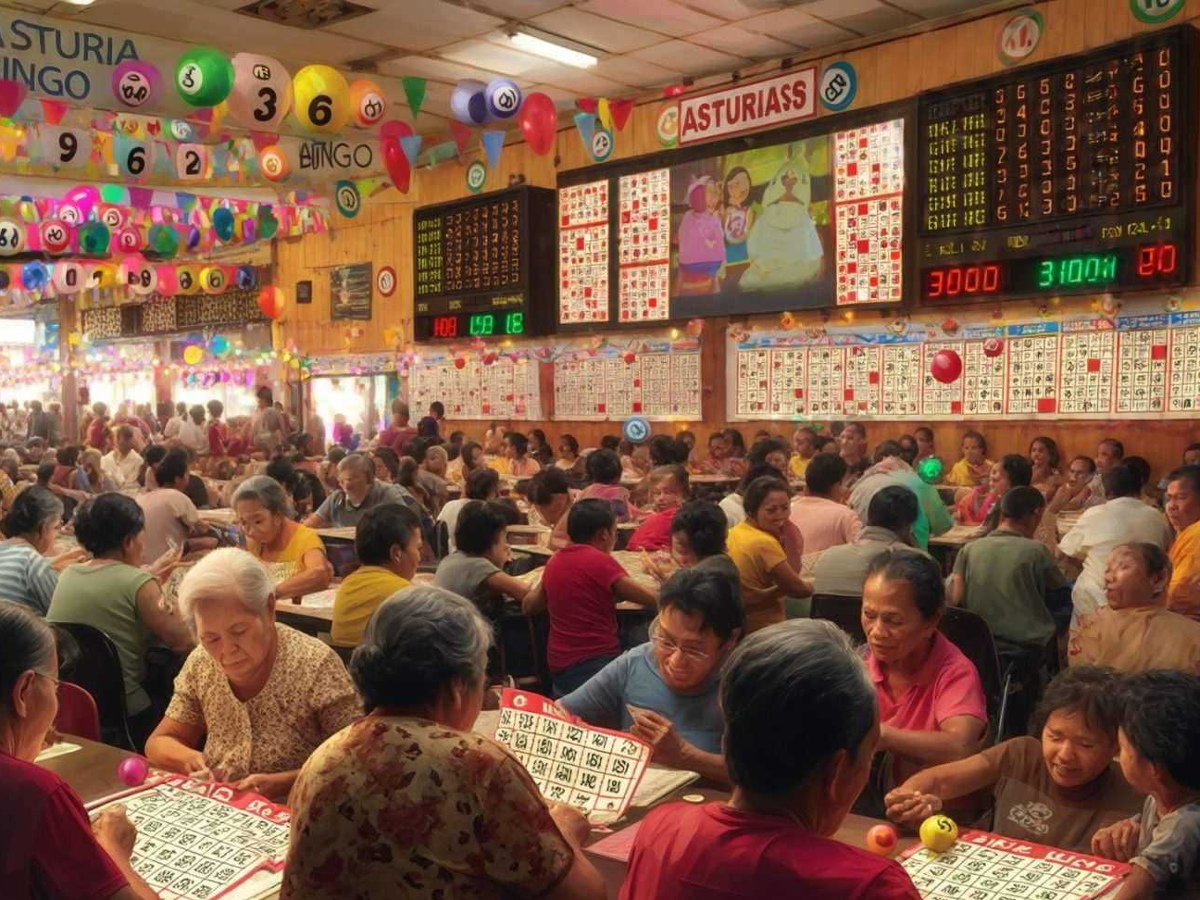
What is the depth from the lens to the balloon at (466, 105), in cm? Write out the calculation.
Edges: (469, 80), (469, 125)
True size across the line of sight ≈ 30.9 cm
Size in pixels = 125 - 80 = 45 px
Focal length ≈ 1220 px
Distance = focal length × true size / size in pixels = 1220 × 30.9 / 45 = 837.7 cm
